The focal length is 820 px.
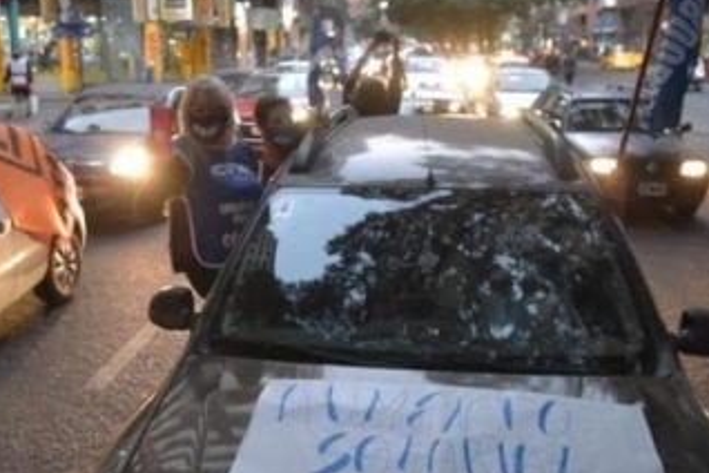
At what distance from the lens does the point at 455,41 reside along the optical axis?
54485 mm

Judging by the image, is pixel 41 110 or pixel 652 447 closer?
pixel 652 447

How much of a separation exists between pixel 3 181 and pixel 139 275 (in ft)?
5.39

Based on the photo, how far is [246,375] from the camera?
2.59 meters

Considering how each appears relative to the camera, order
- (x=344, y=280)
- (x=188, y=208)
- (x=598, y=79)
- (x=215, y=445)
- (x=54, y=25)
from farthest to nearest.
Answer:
(x=598, y=79) > (x=54, y=25) > (x=188, y=208) > (x=344, y=280) > (x=215, y=445)

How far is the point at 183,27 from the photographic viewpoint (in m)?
37.6

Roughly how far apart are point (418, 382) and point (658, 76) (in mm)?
4133

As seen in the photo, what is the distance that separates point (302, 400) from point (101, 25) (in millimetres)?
36362

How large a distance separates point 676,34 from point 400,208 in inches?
133

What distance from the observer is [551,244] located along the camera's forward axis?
3.08m

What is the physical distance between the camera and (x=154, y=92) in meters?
11.1

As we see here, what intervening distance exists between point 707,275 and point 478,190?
525cm

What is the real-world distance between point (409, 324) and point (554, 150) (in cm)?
176

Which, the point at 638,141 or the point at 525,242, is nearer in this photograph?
the point at 525,242

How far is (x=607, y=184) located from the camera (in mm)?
9545

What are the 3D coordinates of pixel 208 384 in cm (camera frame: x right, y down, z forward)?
(-46, 47, 258)

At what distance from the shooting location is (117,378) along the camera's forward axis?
17.0 ft

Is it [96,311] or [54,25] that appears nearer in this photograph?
[96,311]

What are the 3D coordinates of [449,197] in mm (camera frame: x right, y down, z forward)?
(377, -157, 3316)

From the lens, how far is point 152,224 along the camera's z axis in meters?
9.68

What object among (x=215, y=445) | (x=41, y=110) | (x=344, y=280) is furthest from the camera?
(x=41, y=110)

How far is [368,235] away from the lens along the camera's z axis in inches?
123

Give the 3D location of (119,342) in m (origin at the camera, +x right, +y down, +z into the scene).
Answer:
(-1.68, 0.75, 5.82)
